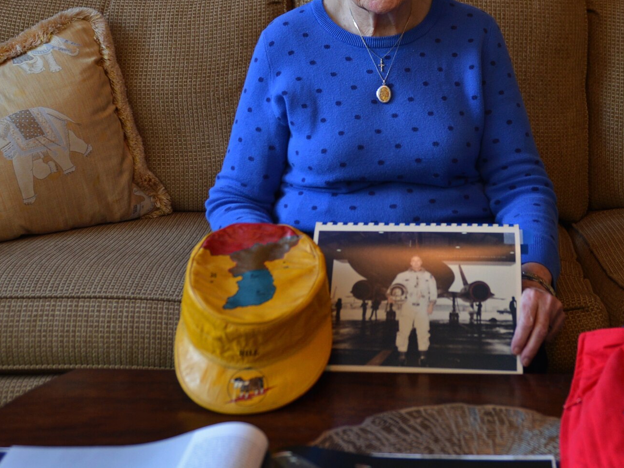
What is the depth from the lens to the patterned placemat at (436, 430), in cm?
86.6
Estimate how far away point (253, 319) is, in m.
0.950
